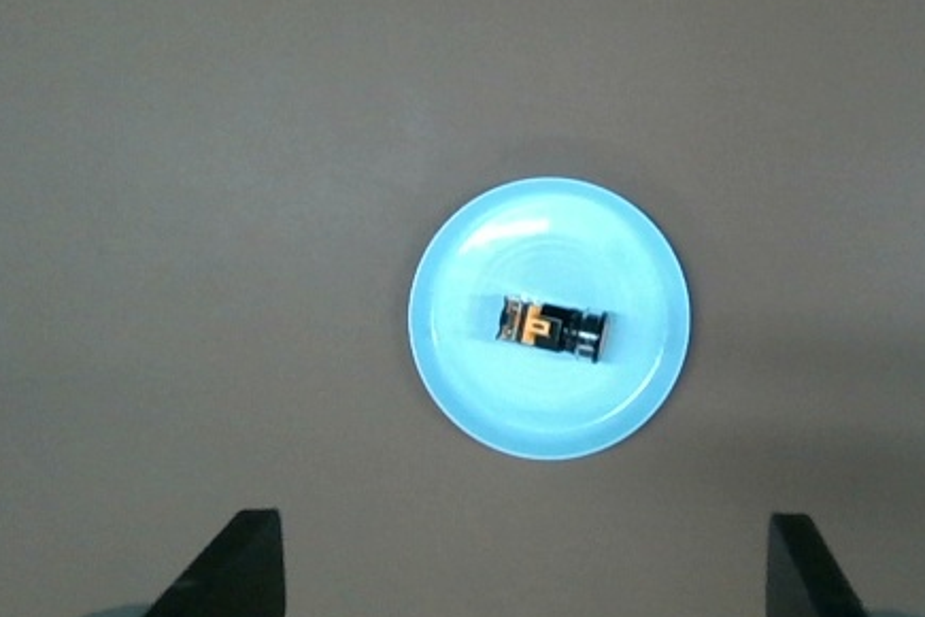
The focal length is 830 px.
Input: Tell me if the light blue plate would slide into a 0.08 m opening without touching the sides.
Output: no
